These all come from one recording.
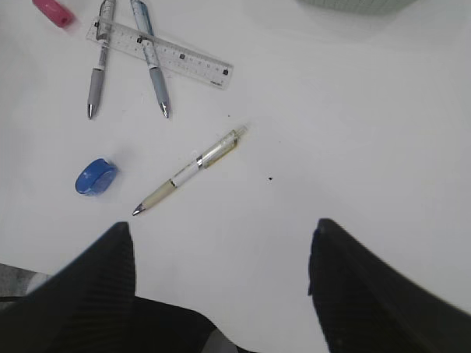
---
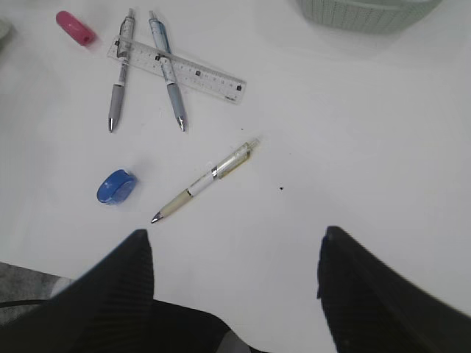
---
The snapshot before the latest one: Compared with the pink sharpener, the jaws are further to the right in the image.
